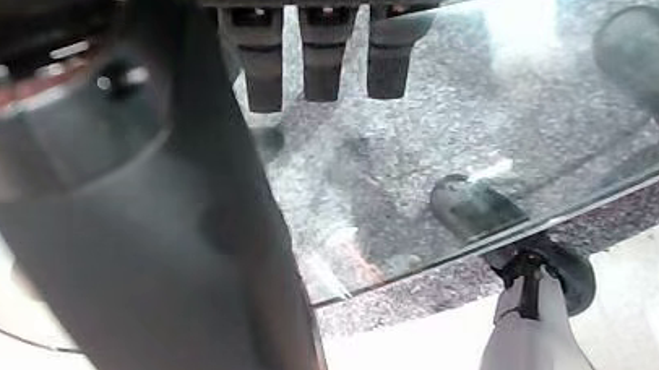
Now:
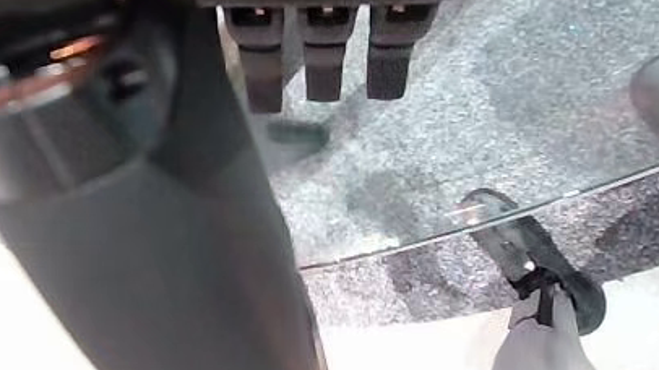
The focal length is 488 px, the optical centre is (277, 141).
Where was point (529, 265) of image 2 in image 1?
[512, 249]
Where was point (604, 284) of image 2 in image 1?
[590, 257]
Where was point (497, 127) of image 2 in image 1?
[460, 108]
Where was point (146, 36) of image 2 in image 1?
on the gripper
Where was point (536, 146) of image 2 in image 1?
[503, 123]
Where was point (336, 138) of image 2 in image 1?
[292, 140]
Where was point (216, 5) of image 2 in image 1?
on the gripper
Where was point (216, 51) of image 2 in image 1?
on the gripper
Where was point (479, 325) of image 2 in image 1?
[468, 317]
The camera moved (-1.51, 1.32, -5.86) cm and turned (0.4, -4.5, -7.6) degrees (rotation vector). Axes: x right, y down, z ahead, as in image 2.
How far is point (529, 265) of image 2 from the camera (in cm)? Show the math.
Same point in image 1: (512, 249)
Lens distortion: small
Without the rotation = (512, 249) rotated by (-0.4, 4.5, 7.6) degrees = (544, 291)
Shift in y = 291 - 265 = 26 px
Pixels from centre = 291 - 141 = 150 px
Depth = (focal length * move down - pixels from centre * move ahead) / shift = (488 * 1.32 - 150 * (-5.86)) / 26 = (644.16 - (-879)) / 26 = 1523.16 / 26 = 58.6 cm
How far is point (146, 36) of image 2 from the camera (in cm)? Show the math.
Same point in image 1: it moves with the camera, so can't triangulate
Estimated depth ~ 6.0 cm
